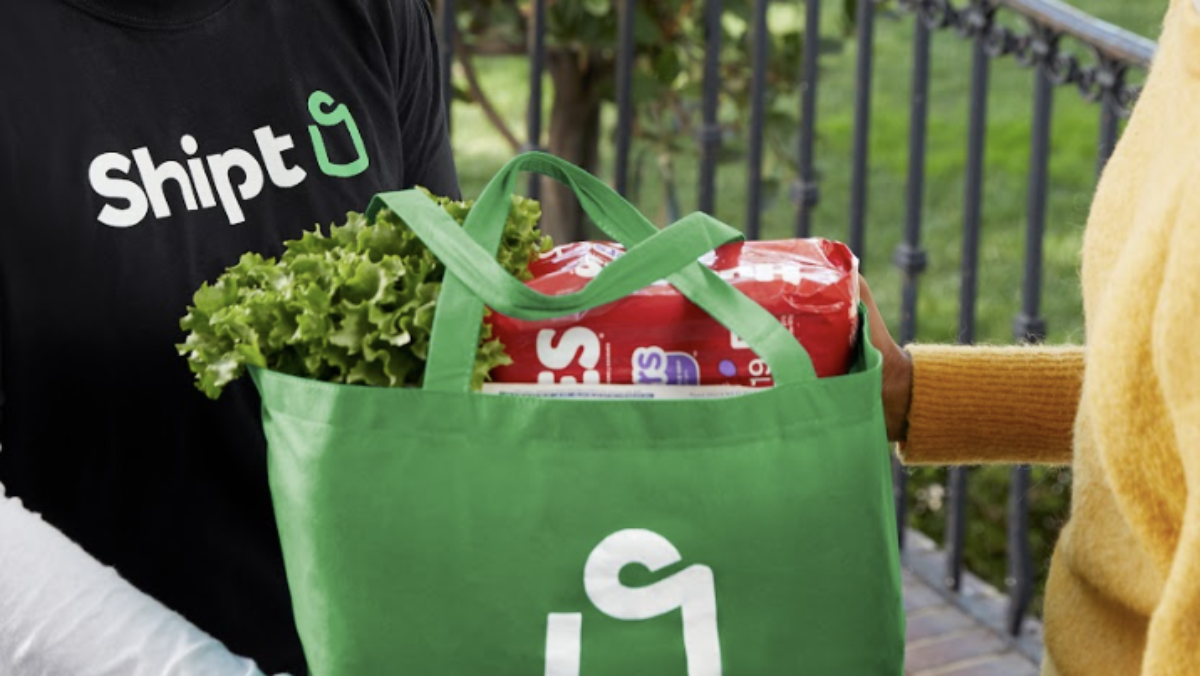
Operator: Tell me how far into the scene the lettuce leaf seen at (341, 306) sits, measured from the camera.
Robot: 5.1 ft
